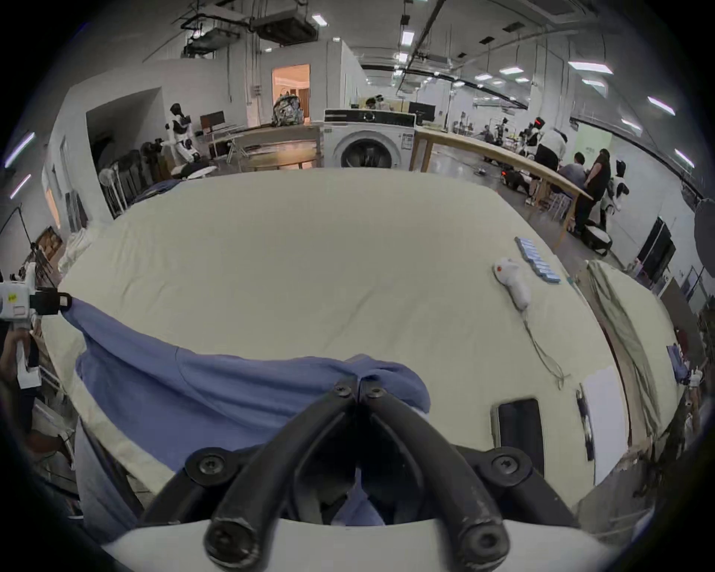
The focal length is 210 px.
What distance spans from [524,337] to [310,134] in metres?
1.67

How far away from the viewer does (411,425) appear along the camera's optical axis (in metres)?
0.07

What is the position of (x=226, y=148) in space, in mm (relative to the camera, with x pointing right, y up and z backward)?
(-3352, 3530, -3999)

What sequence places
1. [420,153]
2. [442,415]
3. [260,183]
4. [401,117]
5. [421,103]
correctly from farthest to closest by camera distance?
[421,103] → [420,153] → [401,117] → [260,183] → [442,415]

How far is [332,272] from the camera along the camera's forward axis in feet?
1.26

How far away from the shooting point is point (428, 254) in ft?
1.42

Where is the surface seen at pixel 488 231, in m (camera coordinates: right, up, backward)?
(0.381, 0.159, -0.530)

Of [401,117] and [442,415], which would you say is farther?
[401,117]

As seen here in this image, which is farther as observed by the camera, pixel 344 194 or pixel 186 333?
pixel 344 194

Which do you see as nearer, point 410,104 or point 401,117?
point 401,117

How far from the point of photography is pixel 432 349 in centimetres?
28.1

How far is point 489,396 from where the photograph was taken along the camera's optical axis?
22.7 centimetres

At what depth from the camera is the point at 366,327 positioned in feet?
1.01

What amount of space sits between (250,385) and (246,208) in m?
0.59

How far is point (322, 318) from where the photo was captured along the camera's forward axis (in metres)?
0.32

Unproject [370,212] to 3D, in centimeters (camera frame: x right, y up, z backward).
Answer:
(3.5, 19.9, -55.1)

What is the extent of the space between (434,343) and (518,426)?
0.17m

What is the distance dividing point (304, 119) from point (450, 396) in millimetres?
1953

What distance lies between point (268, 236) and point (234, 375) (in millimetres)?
378

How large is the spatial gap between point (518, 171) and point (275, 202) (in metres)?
4.25

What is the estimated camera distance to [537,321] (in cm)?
30.8

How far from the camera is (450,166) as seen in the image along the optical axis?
3.63 m

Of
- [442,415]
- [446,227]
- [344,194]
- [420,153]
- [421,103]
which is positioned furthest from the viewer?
[421,103]
